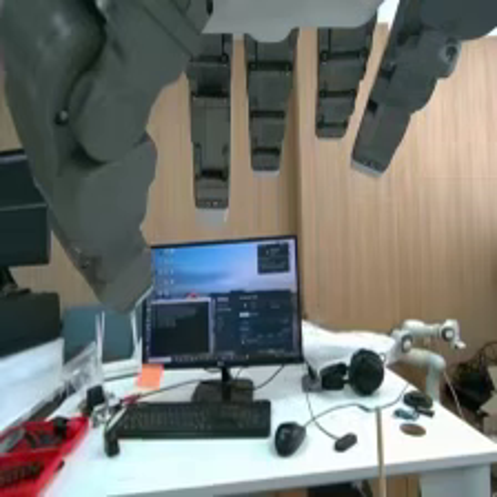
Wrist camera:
what depth is the monitor at (218, 305) at
Reply in plain English.

Somewhere near 103.9 centimetres.

So how long's the monitor at (218, 305)? Reply in plain English.

52.8 centimetres end to end.

